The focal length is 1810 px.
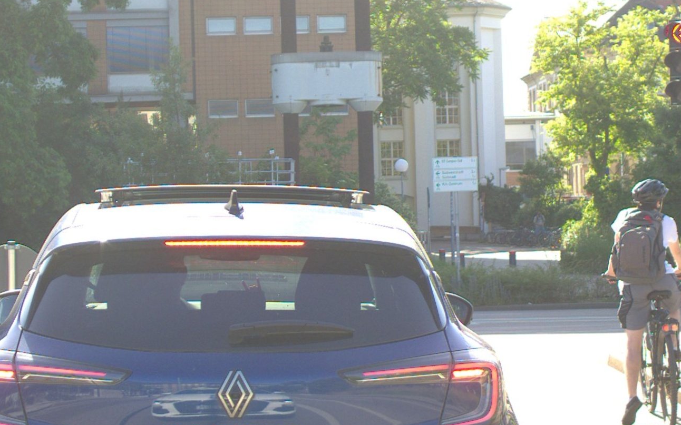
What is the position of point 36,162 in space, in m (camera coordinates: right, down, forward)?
(-9.01, -1.47, 53.42)

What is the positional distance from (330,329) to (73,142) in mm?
56971

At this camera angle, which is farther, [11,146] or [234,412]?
[11,146]

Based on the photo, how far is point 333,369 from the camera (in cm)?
492

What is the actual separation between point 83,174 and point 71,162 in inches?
35.3

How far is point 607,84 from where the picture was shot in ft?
250

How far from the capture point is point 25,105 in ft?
172

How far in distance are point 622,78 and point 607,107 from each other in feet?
4.39

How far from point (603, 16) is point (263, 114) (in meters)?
15.5

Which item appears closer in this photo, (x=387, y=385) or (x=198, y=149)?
(x=387, y=385)

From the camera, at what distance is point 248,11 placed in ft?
261

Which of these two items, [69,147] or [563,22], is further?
[563,22]

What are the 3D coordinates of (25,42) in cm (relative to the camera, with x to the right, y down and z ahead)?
(-937, -502, 5360)

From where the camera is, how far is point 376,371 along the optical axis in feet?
16.3

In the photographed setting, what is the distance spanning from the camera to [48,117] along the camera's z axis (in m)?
53.0

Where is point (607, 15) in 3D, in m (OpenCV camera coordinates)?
(10.46, -7.66, 71.09)

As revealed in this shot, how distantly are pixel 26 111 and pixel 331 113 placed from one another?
17239mm

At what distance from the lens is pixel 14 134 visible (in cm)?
5238

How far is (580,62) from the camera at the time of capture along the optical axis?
78930 millimetres

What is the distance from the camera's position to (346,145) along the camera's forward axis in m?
66.8

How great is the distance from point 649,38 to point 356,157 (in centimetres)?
1896

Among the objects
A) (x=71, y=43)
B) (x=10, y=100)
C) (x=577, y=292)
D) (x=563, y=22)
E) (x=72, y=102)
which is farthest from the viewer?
(x=563, y=22)

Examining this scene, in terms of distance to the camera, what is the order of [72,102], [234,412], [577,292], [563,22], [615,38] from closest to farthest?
[234,412], [577,292], [72,102], [615,38], [563,22]
